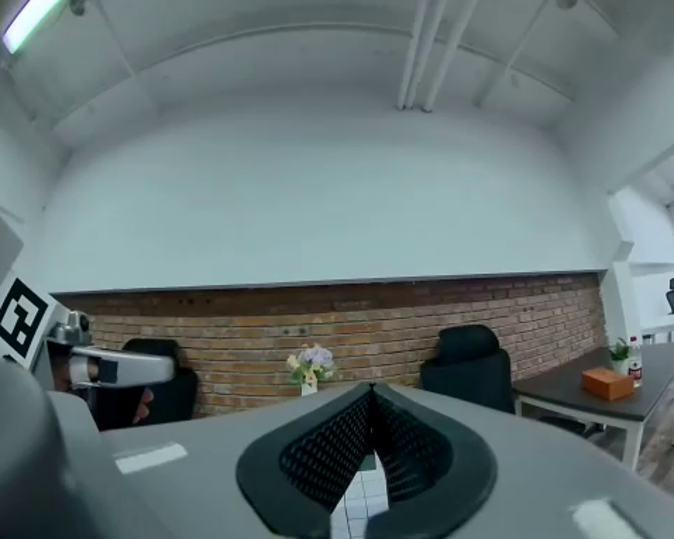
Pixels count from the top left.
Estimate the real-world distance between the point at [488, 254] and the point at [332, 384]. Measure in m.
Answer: around 1.117 meters
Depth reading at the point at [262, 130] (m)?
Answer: around 1.284 meters
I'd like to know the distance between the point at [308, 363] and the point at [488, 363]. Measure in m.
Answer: around 0.901 meters
